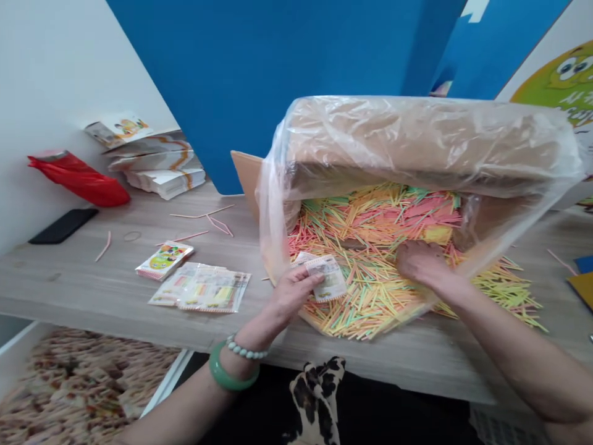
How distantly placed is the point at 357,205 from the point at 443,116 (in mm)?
276

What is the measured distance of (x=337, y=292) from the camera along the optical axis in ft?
1.066

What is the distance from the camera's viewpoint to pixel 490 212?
330 millimetres

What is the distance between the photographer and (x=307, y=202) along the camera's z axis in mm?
493

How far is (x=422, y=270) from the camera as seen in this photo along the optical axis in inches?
12.73

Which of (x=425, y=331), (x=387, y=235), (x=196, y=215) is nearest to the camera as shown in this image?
(x=425, y=331)

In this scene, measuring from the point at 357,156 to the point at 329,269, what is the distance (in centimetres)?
24.1

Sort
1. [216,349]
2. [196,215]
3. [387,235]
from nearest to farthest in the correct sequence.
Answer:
[216,349] → [387,235] → [196,215]

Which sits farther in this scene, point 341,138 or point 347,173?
point 347,173

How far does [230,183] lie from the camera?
578 mm

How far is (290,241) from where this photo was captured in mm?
435

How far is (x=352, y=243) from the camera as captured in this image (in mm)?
465

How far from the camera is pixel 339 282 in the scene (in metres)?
0.331

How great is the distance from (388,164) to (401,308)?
13.41 inches

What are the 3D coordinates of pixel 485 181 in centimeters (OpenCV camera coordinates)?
(26.8, -7.7, 25.5)

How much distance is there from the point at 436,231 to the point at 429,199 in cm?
10.5

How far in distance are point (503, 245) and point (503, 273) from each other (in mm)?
185

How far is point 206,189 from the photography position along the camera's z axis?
730mm

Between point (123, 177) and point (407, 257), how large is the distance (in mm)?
950

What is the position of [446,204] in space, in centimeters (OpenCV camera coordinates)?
(35.7, -5.7, 43.4)

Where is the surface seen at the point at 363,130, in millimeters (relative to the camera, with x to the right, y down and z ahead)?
(90, -164, 258)

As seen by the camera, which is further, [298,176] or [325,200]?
[325,200]
